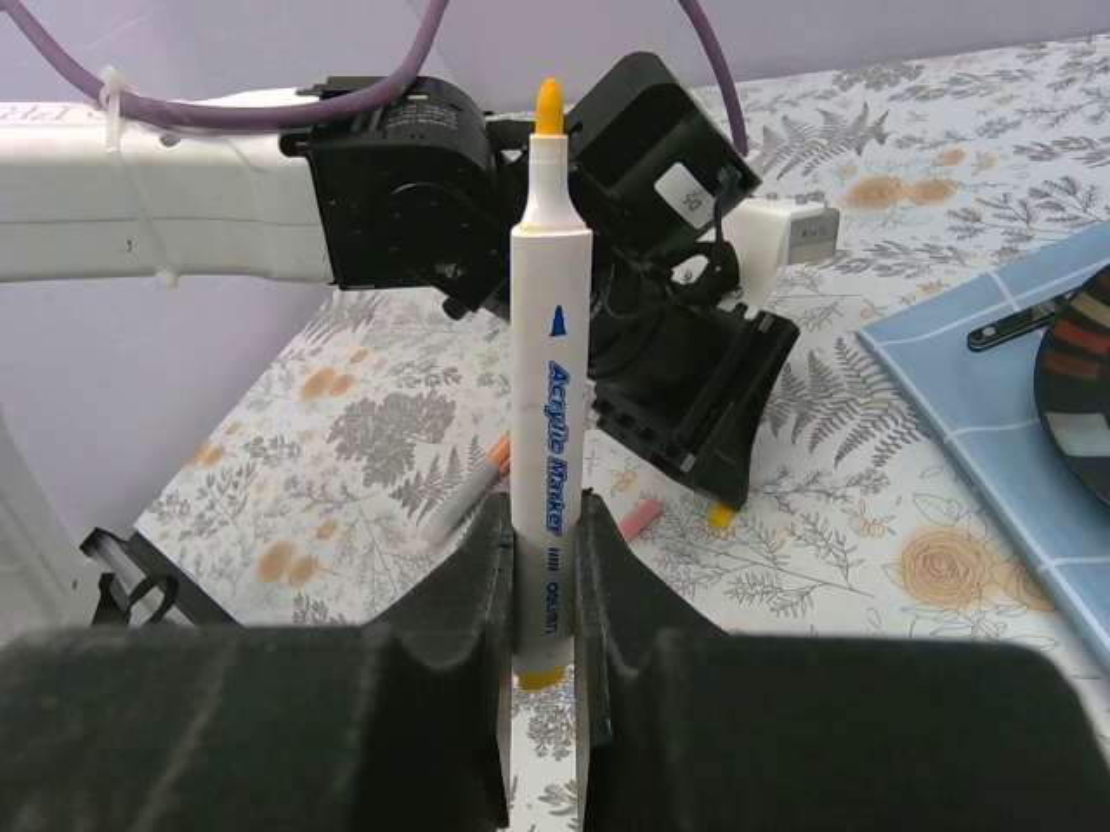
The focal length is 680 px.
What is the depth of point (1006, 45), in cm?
55.9
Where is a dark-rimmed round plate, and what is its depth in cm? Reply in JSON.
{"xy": [1072, 359], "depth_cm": 34.8}
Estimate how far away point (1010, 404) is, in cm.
37.0
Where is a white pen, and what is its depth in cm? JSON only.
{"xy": [552, 241], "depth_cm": 9.9}
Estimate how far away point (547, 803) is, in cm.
36.0
